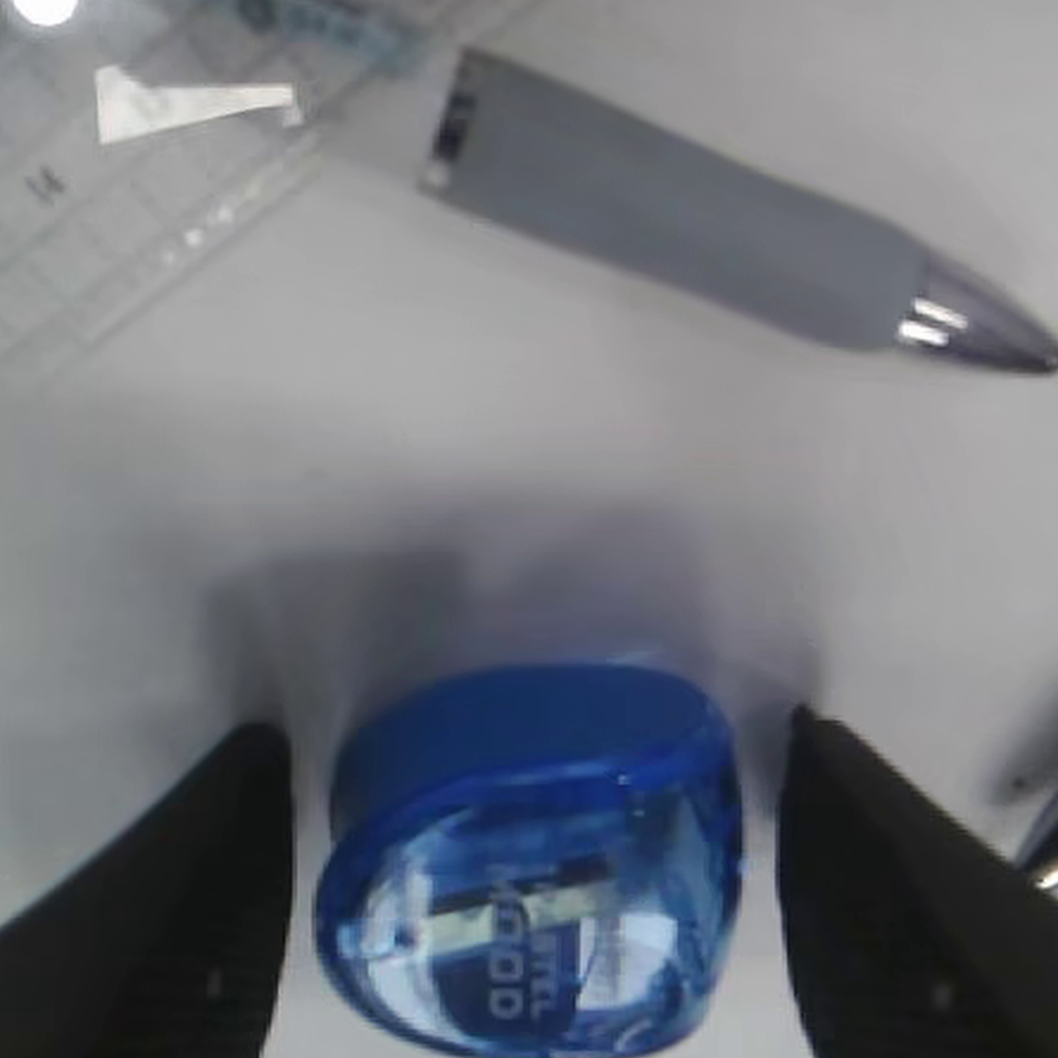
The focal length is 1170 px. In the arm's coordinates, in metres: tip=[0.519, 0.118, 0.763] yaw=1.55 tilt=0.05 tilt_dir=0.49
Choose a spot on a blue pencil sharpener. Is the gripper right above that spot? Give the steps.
Blue pencil sharpener: pixel (529, 892)
Spot straight below the gripper: (535, 805)
Offset right in the image ≈ -0.001 m
Offset up in the image ≈ 0.005 m (measured in the arm's xy plane; from this camera angle, the point appears below the landing spot)
Image right, in the arm's axes = (cos(yaw), sin(yaw)) = (cos(1.55), sin(1.55)) = (0.021, 1.000)
Image up, in the arm's axes = (-sin(yaw), cos(yaw)) = (-1.000, 0.021)
Move = offset right · image right + offset up · image up = -0.001 · (0.021, 1.000) + 0.005 · (-1.000, 0.021) = (-0.005, -0.001) m
Target = tip + move = (0.519, 0.118) + (-0.005, -0.001) = (0.514, 0.117) m
Length of the move = √((-0.005)² + (-0.001)²) = 0.005 m
Lined up (within 0.02 m)? 0.005 < 0.02, so yes
